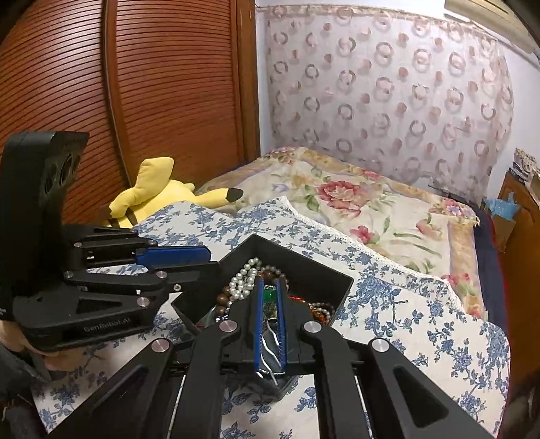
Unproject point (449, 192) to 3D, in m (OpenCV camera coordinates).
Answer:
(1.584, -0.266, 1.427)

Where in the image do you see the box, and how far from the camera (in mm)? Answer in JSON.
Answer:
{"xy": [306, 271], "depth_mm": 229}

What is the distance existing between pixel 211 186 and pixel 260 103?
4.758 ft

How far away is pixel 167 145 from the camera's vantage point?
851 mm

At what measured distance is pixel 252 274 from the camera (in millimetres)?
244

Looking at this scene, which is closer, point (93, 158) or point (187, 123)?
point (93, 158)

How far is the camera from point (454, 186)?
4.545 feet

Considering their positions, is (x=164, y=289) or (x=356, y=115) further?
(x=356, y=115)

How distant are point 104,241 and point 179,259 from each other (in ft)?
0.206

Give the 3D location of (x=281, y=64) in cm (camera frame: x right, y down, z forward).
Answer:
(11.3, -149.1, 170.4)

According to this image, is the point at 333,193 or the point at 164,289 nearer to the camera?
the point at 164,289

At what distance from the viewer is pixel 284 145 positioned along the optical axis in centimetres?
218.6

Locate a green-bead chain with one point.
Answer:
[270,296]

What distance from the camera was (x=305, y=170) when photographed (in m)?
1.173

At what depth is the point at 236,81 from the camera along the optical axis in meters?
1.043

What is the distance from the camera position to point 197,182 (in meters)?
1.080

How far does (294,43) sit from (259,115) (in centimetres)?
85.1

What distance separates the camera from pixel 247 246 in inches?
10.00

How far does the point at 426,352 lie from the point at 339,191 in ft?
3.030
